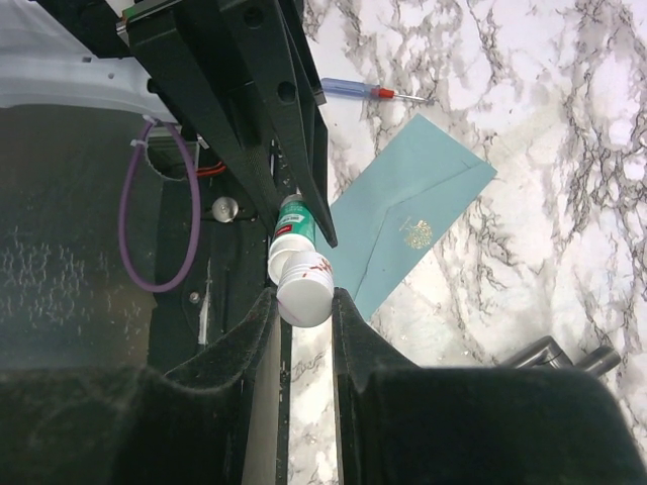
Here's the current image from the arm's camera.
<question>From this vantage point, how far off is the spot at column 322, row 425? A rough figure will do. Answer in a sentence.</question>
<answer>The range from the camera to the spot at column 322, row 425 is 388 millimeters.</answer>
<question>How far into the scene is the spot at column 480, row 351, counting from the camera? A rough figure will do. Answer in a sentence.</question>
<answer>Relative to the camera, the spot at column 480, row 351 sits at a depth of 389 millimeters.</answer>
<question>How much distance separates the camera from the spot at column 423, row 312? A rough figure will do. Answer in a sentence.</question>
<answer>The spot at column 423, row 312 has a depth from the camera of 402 millimeters.</answer>
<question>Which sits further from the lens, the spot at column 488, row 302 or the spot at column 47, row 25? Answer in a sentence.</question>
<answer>Comparing the spot at column 47, row 25 with the spot at column 488, row 302, the object at greater depth is the spot at column 488, row 302.</answer>
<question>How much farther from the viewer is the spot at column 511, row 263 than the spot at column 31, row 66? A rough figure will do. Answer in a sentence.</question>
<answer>With the spot at column 31, row 66 set to zero depth, the spot at column 511, row 263 sits at 75 millimeters.</answer>
